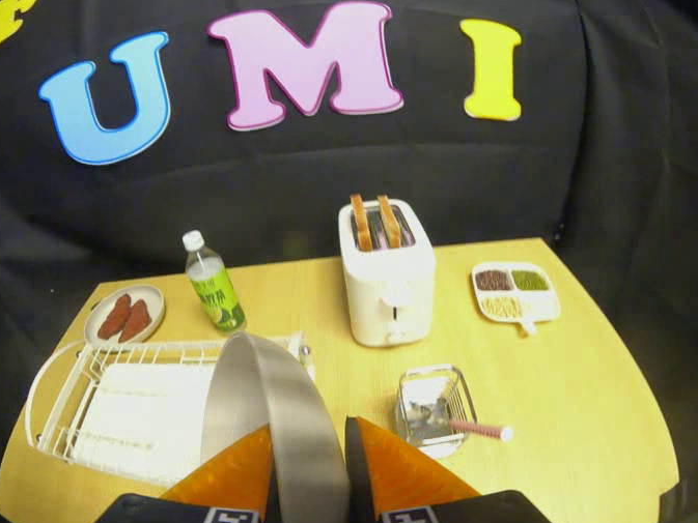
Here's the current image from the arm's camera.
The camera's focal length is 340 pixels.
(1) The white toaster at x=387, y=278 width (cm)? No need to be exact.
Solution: 12 cm
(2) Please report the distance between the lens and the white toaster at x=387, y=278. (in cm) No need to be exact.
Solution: 40 cm
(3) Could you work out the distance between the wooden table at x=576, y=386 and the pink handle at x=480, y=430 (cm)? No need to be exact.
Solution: 23 cm
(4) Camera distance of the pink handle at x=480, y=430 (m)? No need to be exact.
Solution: 0.27 m
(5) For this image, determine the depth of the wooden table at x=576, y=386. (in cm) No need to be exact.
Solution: 36 cm
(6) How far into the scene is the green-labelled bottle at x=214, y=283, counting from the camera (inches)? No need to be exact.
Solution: 19 in
